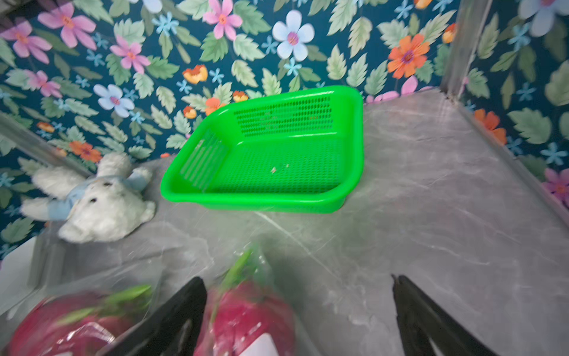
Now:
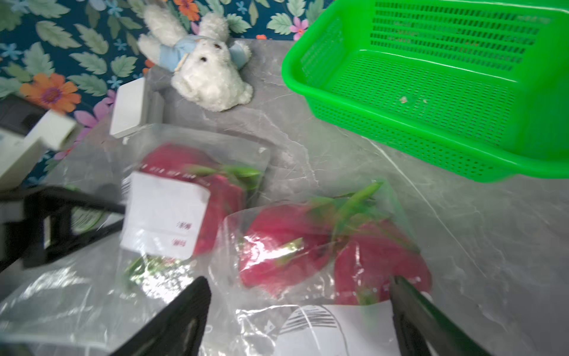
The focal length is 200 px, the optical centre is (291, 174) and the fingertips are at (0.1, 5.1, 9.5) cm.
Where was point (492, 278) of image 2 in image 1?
[353, 286]
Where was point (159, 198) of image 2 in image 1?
out of view
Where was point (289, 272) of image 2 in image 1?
out of view
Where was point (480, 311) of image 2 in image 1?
[350, 321]
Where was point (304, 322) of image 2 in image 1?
out of view
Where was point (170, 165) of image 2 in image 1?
[37, 331]
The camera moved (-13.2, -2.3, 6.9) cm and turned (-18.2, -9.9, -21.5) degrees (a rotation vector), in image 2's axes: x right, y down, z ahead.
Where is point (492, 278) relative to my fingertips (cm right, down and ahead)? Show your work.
Match in image 1: (353, 286)
Lens distortion: small
Corrected for the turn = (353, 286) rotated by (18.2, 9.9, 21.5) degrees = (350, 237)
Shift in x = 350 - 492 = -142 px
Pixels from centre = 350 - 291 = 59 px
Depth = (focal length * move right - pixels from centre * move ahead) / shift = (200 * (-13.2) - 59 * 6.9) / (-142) = (-2640 - 407.1) / (-142) = -3047.1 / (-142) = 21.5 cm
Right of the camera: about 21.7 cm
Down from the camera: about 10.6 cm
Offset = (right, down, depth) - fingertips = (21.7, 10.6, 21.5) - (0.1, 5.1, 9.5) = (21.6, 5.5, 12.0) cm
Between the fingers? no
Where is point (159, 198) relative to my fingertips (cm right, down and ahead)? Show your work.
Match in image 1: out of view, so can't triangulate
Depth by eye: about 21.9 cm
Right of the camera = (x - centre x) * depth / focal length = (159 - 291) * 21.9 / 200 = -14.5 cm
Down from the camera = (y - centre y) * depth / focal length = (198 - 174) * 21.9 / 200 = 2.6 cm
Offset = (right, down, depth) - fingertips = (-14.5, 2.6, 21.9) - (0.1, 5.1, 9.5) = (-14.6, -2.5, 12.4) cm
Between the fingers? no
